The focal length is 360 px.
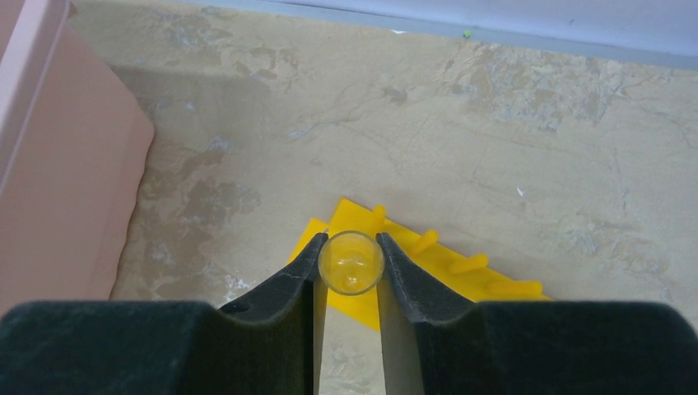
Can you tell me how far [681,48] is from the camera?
33.8 centimetres

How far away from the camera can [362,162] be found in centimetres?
30.4

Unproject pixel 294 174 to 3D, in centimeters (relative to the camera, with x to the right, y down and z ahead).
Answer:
(-5.2, -2.5, 30.1)

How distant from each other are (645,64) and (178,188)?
437 mm

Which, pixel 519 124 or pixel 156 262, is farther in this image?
pixel 519 124

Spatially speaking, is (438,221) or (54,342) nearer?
(54,342)

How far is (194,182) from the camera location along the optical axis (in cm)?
29.9

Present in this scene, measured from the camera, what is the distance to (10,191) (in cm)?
16.3

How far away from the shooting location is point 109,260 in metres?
0.261

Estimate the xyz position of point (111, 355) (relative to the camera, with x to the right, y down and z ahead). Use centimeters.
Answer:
(-2.2, 1.4, 3.2)

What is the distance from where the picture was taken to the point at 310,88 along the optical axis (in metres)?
0.321

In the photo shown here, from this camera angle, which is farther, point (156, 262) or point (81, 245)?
point (156, 262)

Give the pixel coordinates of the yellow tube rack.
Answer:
[428,267]

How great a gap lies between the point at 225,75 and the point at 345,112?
0.116 m

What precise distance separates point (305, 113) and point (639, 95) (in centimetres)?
30.3

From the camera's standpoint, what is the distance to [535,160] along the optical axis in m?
0.306

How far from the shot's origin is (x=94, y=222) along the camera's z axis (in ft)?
0.775

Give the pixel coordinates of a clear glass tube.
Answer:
[351,261]

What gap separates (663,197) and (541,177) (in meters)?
0.104
